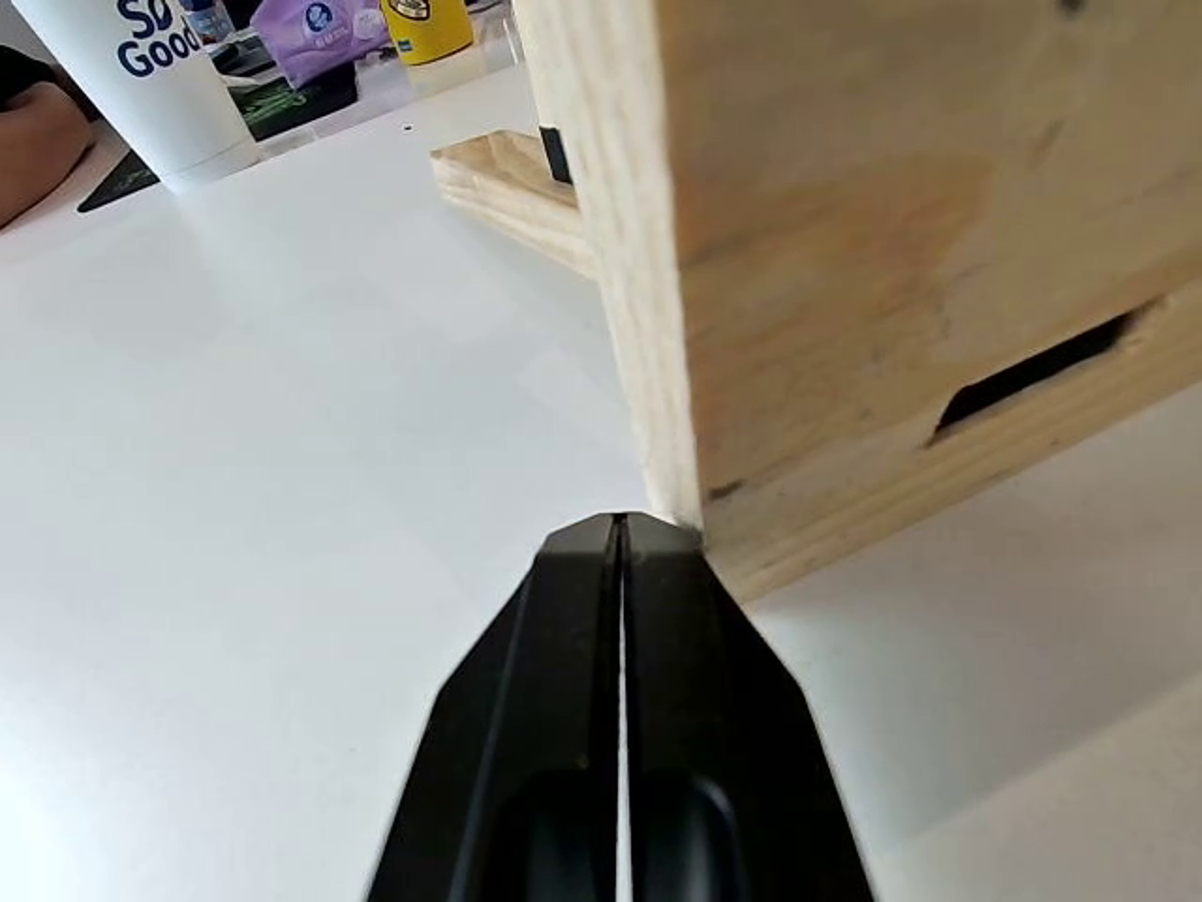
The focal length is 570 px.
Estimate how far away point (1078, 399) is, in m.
0.106
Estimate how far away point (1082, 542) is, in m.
0.105
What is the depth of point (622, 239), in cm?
6.6
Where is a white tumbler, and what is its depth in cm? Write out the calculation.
Position in the image: (136, 55)
Edge pixels: (101, 109), (192, 34)
Size in the image = √((192 − 101)² + (109 − 34)²) = 118 px
Actual size ≈ 7.4 cm
Distance = focal length × actual size / size in the image = 570 × 7.4 / 118 = 35.7 cm
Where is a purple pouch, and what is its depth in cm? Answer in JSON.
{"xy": [310, 36], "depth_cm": 52.2}
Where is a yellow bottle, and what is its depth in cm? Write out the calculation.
Position in the image: (440, 36)
Edge pixels: (389, 31), (472, 31)
Size in the image = 472 − 389 = 83 px
Actual size ≈ 6.9 cm
Distance = focal length × actual size / size in the image = 570 × 6.9 / 83 = 47.4 cm
